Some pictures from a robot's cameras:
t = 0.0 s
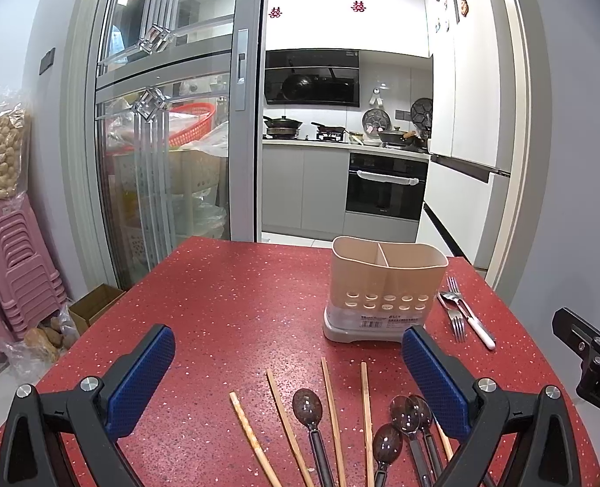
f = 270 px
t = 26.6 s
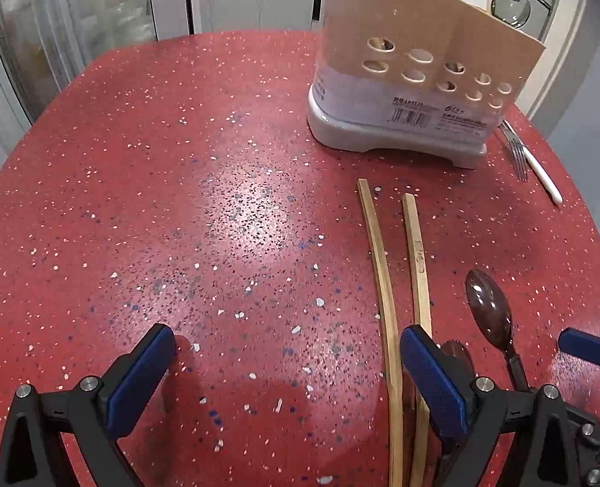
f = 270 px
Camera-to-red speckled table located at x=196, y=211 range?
Its depth is about 5.8 inches.
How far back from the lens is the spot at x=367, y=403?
It's about 4.1 inches away.
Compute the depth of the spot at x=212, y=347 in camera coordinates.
The spot at x=212, y=347 sits about 4.4 inches away.
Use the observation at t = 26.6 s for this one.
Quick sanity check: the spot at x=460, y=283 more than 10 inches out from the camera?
No.
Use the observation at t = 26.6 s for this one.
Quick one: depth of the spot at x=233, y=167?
Its depth is about 6.6 inches.
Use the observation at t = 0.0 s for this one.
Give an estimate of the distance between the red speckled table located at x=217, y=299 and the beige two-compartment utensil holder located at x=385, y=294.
My estimate is 11.2 inches.
